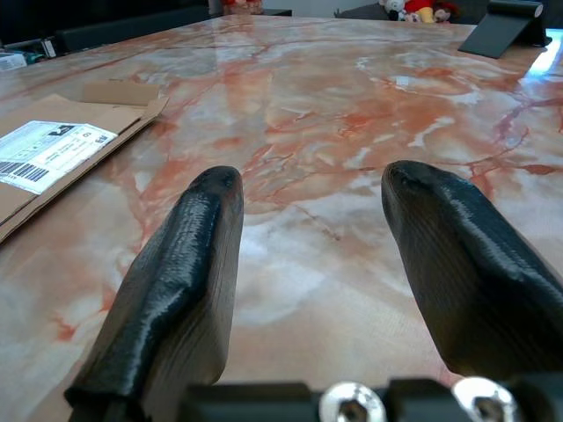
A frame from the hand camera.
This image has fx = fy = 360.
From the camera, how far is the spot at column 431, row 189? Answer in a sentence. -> It's roughly 2.9 inches from the lens.
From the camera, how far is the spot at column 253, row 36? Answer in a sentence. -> It's roughly 27.2 inches from the lens.
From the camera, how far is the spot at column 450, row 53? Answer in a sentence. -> It's roughly 20.4 inches from the lens.
